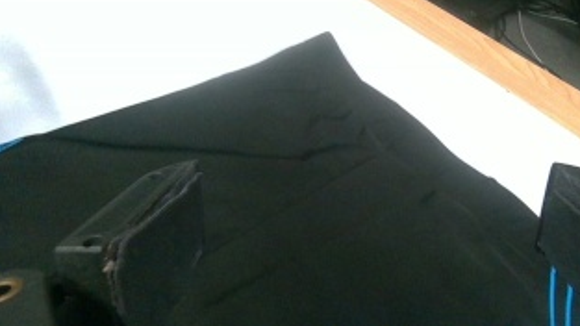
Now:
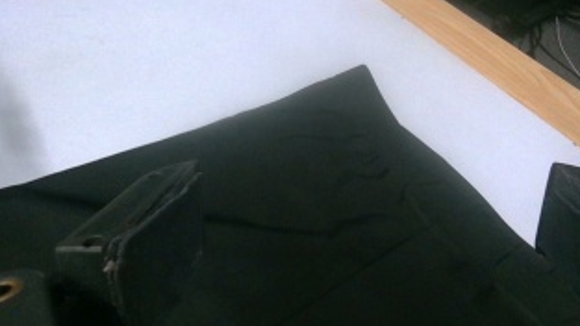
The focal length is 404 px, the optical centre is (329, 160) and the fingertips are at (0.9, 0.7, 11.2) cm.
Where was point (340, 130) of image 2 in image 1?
[309, 84]
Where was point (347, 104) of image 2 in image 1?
[314, 64]
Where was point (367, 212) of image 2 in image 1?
[334, 142]
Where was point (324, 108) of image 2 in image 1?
[295, 67]
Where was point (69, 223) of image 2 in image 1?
[88, 158]
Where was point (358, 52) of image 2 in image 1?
[324, 25]
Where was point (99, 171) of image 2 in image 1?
[111, 121]
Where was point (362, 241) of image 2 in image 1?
[330, 163]
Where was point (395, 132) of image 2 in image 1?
[357, 85]
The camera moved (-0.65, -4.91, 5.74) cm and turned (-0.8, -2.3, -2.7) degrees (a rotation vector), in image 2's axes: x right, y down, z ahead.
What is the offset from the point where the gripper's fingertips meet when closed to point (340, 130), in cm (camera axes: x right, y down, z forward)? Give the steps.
In image 1: (309, 84)
Lens distortion: small
With the camera's turn undone = (309, 84) rotated by (0.8, 2.3, 2.7) degrees = (329, 78)
Parallax in y = 78 - 130 = -52 px
Pixels from centre = 78 - 160 = -82 px
Depth = (focal length * move down - pixels from centre * move ahead) / parallax = (404 * (-4.91) - (-82) * 5.74) / (-52) = (-1983.64 - (-470.68)) / (-52) = -1512.96 / (-52) = 29.1 cm
Right of the camera = (x - centre x) * depth / focal length = (340 - 329) * 29.1 / 404 = 0.8 cm
Down from the camera = (y - centre y) * depth / focal length = (130 - 160) * 29.1 / 404 = -2.2 cm
Offset = (right, down, depth) - fingertips = (0.8, -2.2, 29.1) - (0.9, 0.7, 11.2) = (-0.1, -2.9, 17.9) cm
If I closed now, would that point be between the fingertips? no
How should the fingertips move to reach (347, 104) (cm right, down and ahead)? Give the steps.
In image 1: (314, 64)
Lens distortion: small
With the camera's turn undone = (314, 64) rotated by (0.8, 2.3, 2.7) degrees = (335, 58)
Parallax in y = 58 - 104 = -46 px
Pixels from centre = 58 - 160 = -102 px
Depth = (focal length * move down - pixels from centre * move ahead) / parallax = (404 * (-4.91) - (-102) * 5.74) / (-46) = (-1983.64 - (-585.48)) / (-46) = -1398.16 / (-46) = 30.4 cm
Right of the camera = (x - centre x) * depth / focal length = (347 - 329) * 30.4 / 404 = 1.4 cm
Down from the camera = (y - centre y) * depth / focal length = (104 - 160) * 30.4 / 404 = -4.2 cm
Offset = (right, down, depth) - fingertips = (1.4, -4.2, 30.4) - (0.9, 0.7, 11.2) = (0.5, -4.9, 19.2) cm
If I closed now, would that point be between the fingertips? no
